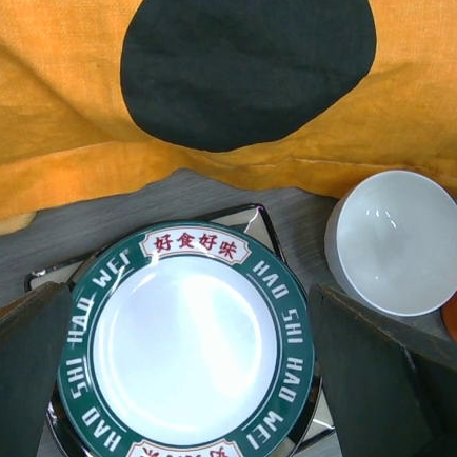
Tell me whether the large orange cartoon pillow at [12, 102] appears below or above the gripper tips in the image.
Above
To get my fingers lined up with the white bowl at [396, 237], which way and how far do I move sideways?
Right by 18.8 cm
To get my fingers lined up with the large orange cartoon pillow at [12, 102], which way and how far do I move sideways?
Left by 10.6 cm
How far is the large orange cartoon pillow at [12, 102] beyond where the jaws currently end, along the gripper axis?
14.1 cm
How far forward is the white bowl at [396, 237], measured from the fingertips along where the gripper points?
16.2 cm
